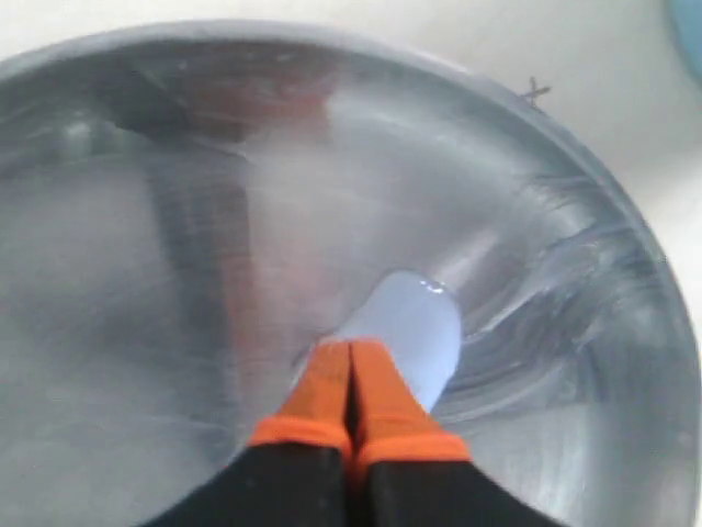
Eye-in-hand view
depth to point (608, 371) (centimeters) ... 16.4
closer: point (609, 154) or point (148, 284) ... point (148, 284)
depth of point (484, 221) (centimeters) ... 14.6
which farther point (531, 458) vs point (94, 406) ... point (531, 458)
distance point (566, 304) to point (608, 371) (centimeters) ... 2.7
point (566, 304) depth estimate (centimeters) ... 15.7
